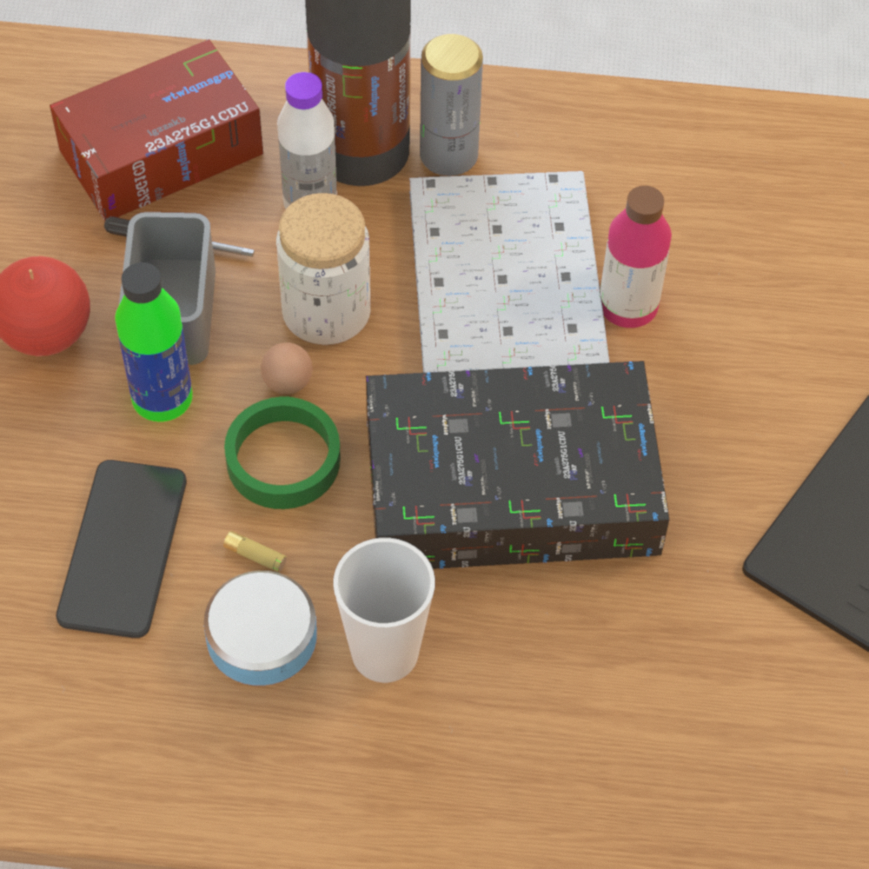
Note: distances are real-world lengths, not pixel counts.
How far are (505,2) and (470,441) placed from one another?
65.44 inches

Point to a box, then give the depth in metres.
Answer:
(517,464), 1.563 metres

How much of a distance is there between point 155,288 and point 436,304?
27.5 cm

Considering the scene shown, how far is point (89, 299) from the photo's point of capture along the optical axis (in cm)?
166.4

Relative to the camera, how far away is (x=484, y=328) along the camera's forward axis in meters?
1.682

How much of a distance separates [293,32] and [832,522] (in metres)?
1.695

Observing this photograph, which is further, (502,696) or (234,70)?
(234,70)

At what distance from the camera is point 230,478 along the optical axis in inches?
63.57

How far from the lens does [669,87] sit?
1.857m

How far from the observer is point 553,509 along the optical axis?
5.056ft

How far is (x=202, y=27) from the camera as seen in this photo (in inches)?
120.14

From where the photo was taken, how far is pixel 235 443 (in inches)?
63.61

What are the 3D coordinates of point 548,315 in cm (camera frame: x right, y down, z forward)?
(9.7, -10.1, 169.0)

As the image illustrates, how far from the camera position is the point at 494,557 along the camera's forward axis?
1569 millimetres

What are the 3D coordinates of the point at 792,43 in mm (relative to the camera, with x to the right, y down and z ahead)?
(548, -598, 3052)

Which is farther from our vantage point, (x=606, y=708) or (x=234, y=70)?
(x=234, y=70)

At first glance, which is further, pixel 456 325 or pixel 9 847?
pixel 456 325

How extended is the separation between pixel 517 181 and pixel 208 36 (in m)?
1.394
